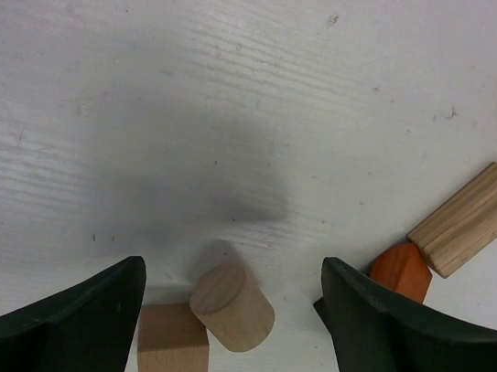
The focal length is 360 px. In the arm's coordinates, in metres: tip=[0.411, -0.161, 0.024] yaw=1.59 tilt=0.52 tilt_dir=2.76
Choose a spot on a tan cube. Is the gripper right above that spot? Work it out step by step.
Tan cube: pixel (170, 350)
Where the gripper would land: (220, 255)
Error right in the image ≈ -0.027 m
Error up in the image ≈ -0.028 m
Image right, in the arm's axes = (cos(yaw), sin(yaw)) = (cos(1.59), sin(1.59)) = (-0.019, 1.000)
Image up, in the arm's axes = (-sin(yaw), cos(yaw)) = (-1.000, -0.019)
Move = error right × image right + error up × image up = -0.027 × (-0.019, 1.000) + (-0.028) × (-1.000, -0.019) = (0.029, -0.026) m
Goal = tip + move = (0.411, -0.161) + (0.029, -0.026) = (0.440, -0.187) m
Length of the move = √(0.029² + (-0.026)²) = 0.039 m
Lined up (within 0.02 m)? 0.039 ≥ 0.02, so no
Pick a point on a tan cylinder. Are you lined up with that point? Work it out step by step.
Tan cylinder: pixel (235, 305)
Where the gripper would land: (220, 255)
Error right in the image ≈ 0.002 m
Error up in the image ≈ -0.011 m
Image right, in the arm's axes = (cos(yaw), sin(yaw)) = (cos(1.59), sin(1.59)) = (-0.019, 1.000)
Image up, in the arm's axes = (-sin(yaw), cos(yaw)) = (-1.000, -0.019)
Move = error right × image right + error up × image up = 0.002 × (-0.019, 1.000) + (-0.011) × (-1.000, -0.019) = (0.011, 0.002) m
Goal = tip + move = (0.411, -0.161) + (0.011, 0.002) = (0.422, -0.159) m
Length of the move = √(0.011² + 0.002²) = 0.011 m
Lined up (within 0.02 m)? 0.011 < 0.02, so yes
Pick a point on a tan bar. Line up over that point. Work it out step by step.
Tan bar: pixel (470, 217)
Where the gripper would land: (220, 255)
Error right in the image ≈ 0.124 m
Error up in the image ≈ 0.016 m
Image right, in the arm's axes = (cos(yaw), sin(yaw)) = (cos(1.59), sin(1.59)) = (-0.019, 1.000)
Image up, in the arm's axes = (-sin(yaw), cos(yaw)) = (-1.000, -0.019)
Move = error right × image right + error up × image up = 0.124 × (-0.019, 1.000) + 0.016 × (-1.000, -0.019) = (-0.018, 0.124) m
Goal = tip + move = (0.411, -0.161) + (-0.018, 0.124) = (0.393, -0.037) m
Length of the move = √((-0.018)² + 0.124²) = 0.125 m
Lined up to begin with (within 0.02 m)? 0.125 ≥ 0.02, so no
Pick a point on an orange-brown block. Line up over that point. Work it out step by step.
Orange-brown block: pixel (401, 271)
Where the gripper would land: (220, 255)
Error right in the image ≈ 0.089 m
Error up in the image ≈ -0.011 m
Image right, in the arm's axes = (cos(yaw), sin(yaw)) = (cos(1.59), sin(1.59)) = (-0.019, 1.000)
Image up, in the arm's axes = (-sin(yaw), cos(yaw)) = (-1.000, -0.019)
Move = error right × image right + error up × image up = 0.089 × (-0.019, 1.000) + (-0.011) × (-1.000, -0.019) = (0.009, 0.089) m
Goal = tip + move = (0.411, -0.161) + (0.009, 0.089) = (0.420, -0.072) m
Length of the move = √(0.009² + 0.089²) = 0.089 m
Lined up to begin with (within 0.02 m)? 0.089 ≥ 0.02, so no
